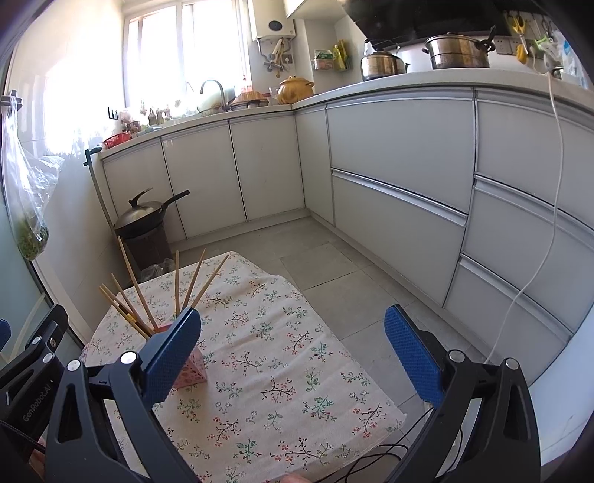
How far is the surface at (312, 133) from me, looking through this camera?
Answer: The camera is 1.140 m from the surface at (312, 133).
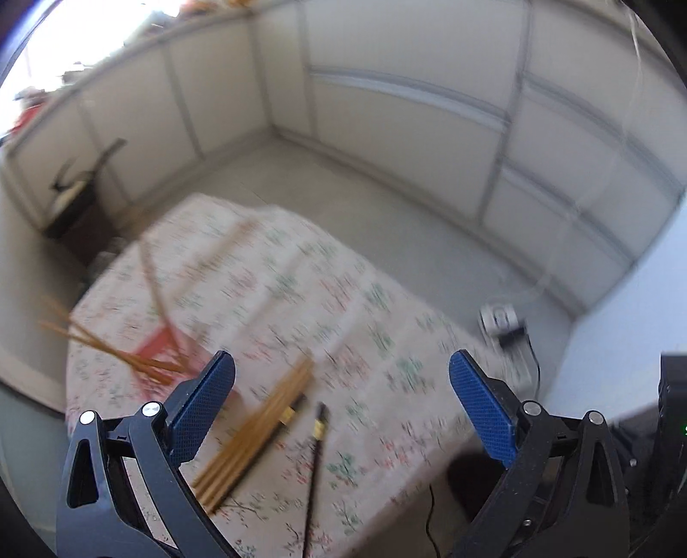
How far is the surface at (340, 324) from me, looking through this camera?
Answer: The camera is 0.328 m from the surface at (340, 324).
